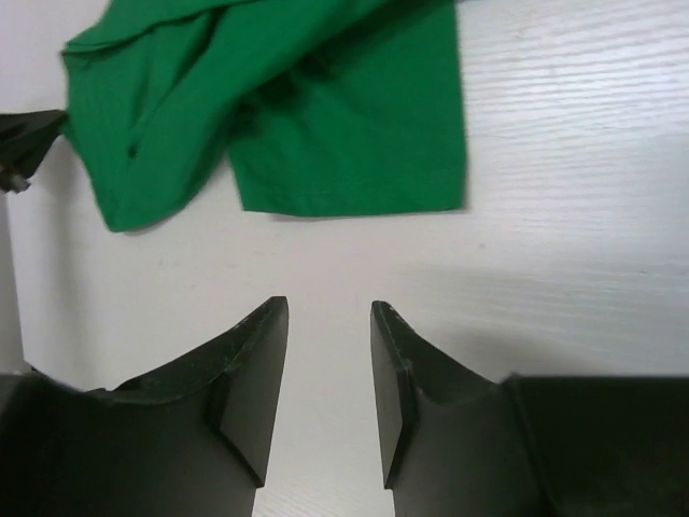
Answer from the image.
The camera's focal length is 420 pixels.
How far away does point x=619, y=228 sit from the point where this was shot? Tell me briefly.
Point x=619, y=228 has a depth from the camera of 170 millimeters.
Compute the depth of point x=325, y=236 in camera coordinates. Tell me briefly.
The camera sees point x=325, y=236 at a depth of 266 millimeters.
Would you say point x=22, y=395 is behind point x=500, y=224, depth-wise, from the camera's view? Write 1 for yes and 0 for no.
0
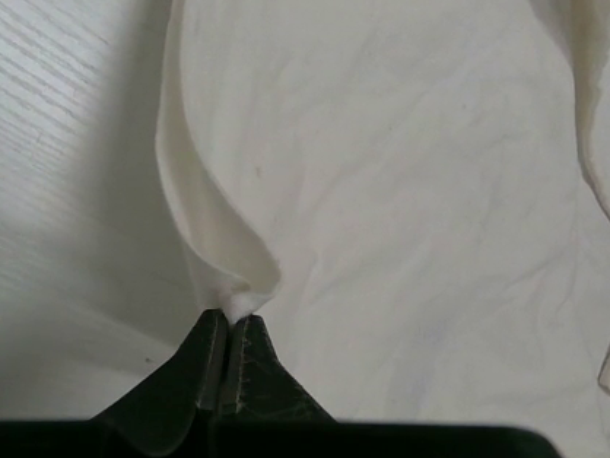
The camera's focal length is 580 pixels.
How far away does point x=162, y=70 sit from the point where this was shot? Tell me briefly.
Point x=162, y=70 has a depth from the camera of 189 millimeters.
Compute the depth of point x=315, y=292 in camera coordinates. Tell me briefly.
The camera sees point x=315, y=292 at a depth of 249 millimeters.
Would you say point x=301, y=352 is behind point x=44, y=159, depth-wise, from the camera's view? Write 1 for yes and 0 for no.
1
